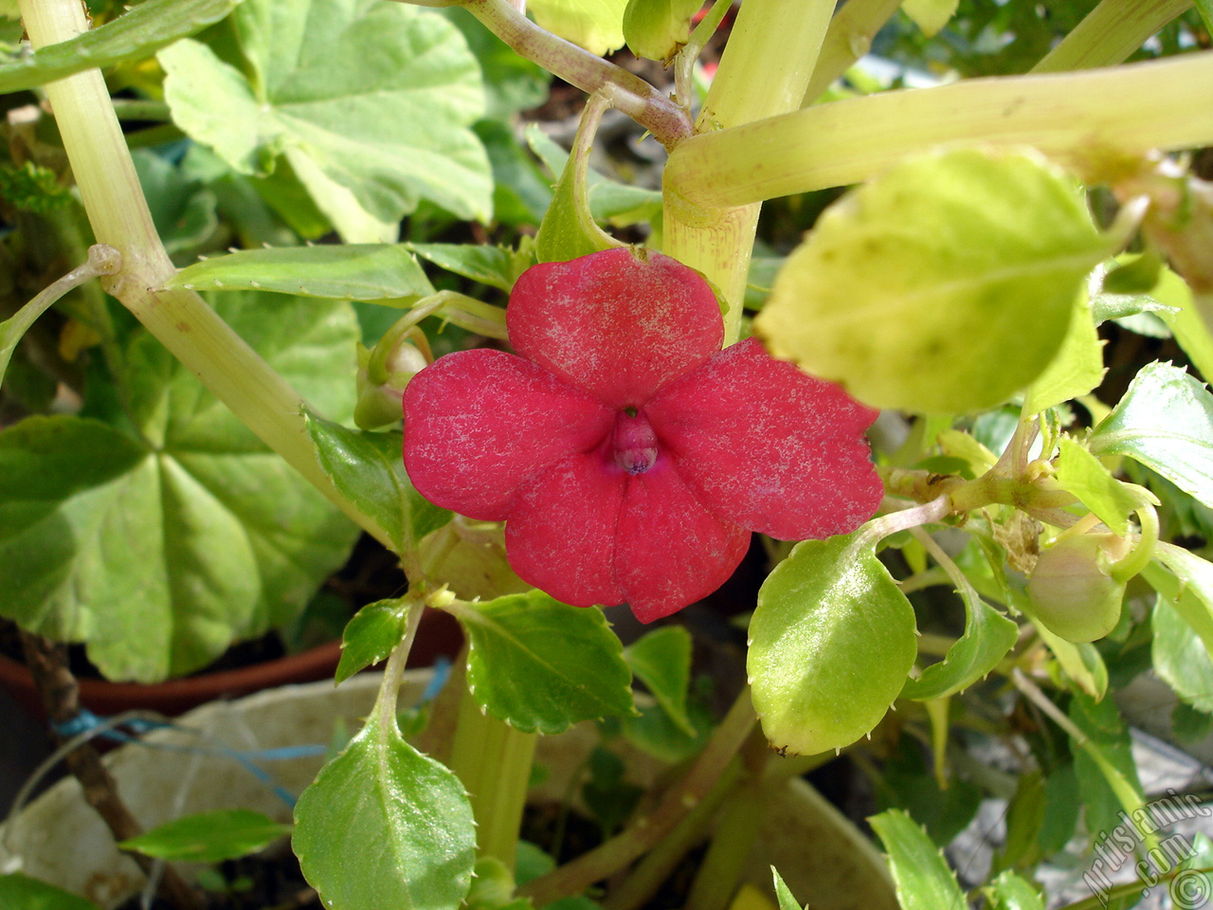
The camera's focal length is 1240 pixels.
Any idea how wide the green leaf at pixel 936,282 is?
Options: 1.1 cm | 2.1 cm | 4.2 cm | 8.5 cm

2.1 cm

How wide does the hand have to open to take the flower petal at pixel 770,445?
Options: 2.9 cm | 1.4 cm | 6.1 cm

1.4 cm

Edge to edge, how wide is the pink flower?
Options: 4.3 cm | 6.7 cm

4.3 cm

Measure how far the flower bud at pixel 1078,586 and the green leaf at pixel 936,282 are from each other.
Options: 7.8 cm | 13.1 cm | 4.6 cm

4.6 cm

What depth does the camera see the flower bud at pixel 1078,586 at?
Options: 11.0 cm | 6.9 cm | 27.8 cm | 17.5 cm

11.0 cm

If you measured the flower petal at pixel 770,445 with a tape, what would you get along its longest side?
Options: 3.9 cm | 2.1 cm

2.1 cm

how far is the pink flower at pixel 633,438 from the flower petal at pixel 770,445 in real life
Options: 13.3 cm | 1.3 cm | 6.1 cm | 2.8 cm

1.3 cm

